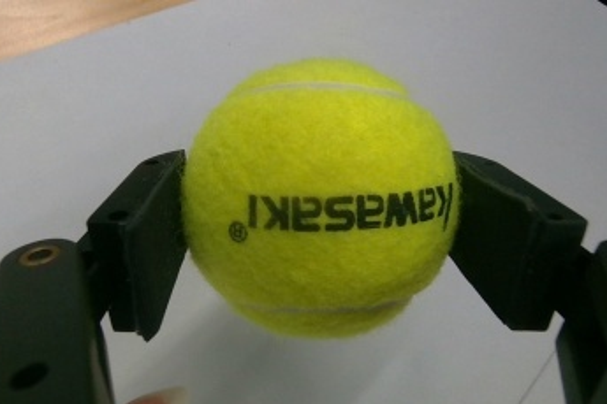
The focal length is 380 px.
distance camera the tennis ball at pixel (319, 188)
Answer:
0.062 meters
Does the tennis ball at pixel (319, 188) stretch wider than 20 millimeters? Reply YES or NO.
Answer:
YES
